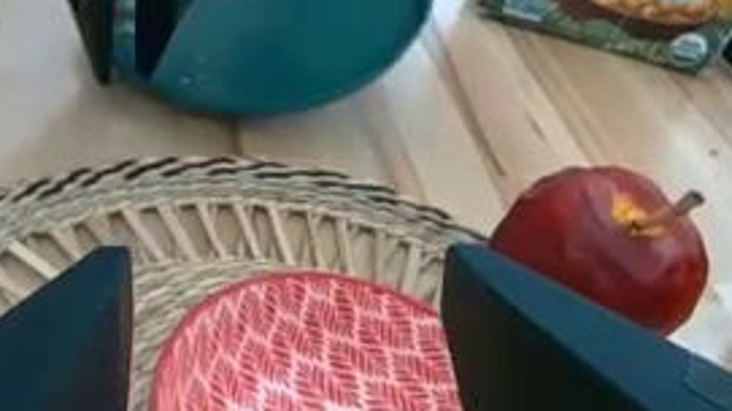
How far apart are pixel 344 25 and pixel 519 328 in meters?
0.42

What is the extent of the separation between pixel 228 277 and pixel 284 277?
0.08 metres

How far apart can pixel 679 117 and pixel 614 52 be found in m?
0.07

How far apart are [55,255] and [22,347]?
29.4 cm

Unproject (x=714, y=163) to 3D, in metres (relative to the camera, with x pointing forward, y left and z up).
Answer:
(0.566, -0.205, 0.027)

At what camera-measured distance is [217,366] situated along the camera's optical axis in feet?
0.87

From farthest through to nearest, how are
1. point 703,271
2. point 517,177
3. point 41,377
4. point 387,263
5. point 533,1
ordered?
point 533,1, point 517,177, point 387,263, point 703,271, point 41,377

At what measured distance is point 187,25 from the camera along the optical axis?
0.47 metres

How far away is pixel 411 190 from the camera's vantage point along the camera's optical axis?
1.509 ft

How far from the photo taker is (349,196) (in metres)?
0.43

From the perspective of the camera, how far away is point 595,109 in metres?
0.58

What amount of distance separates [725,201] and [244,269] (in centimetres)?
30.3

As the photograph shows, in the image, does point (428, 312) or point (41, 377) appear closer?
point (41, 377)

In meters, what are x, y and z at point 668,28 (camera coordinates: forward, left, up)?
(0.624, -0.201, 0.121)

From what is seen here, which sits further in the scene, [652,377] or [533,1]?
[533,1]

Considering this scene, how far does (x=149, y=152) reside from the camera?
417 millimetres

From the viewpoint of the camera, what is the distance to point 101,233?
14.25 inches

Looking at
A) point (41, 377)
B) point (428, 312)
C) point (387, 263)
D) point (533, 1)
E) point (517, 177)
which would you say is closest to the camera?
point (41, 377)

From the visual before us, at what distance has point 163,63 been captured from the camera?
1.470ft

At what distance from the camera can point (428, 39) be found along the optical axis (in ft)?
1.91

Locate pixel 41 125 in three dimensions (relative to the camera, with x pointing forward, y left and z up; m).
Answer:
(0.408, 0.159, 0.038)

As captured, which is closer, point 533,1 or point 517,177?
point 517,177

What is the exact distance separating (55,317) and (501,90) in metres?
0.50
